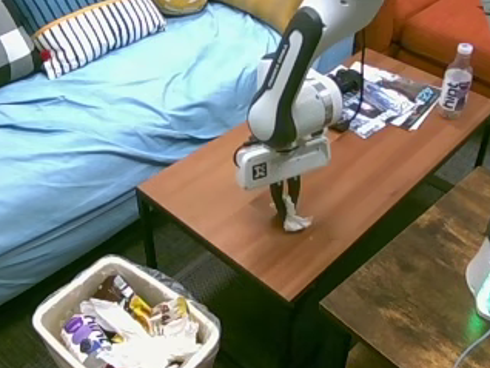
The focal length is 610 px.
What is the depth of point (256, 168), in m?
1.164
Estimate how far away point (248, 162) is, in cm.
114.8
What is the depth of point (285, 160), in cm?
118.9
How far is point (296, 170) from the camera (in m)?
1.206
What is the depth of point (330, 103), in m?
1.051
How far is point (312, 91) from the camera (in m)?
1.041
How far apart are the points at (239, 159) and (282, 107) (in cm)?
21.3
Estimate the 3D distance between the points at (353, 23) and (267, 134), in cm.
23.0
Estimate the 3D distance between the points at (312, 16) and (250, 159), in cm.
34.3
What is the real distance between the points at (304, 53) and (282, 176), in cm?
34.2
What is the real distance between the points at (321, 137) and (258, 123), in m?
0.223
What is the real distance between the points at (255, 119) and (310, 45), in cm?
17.3
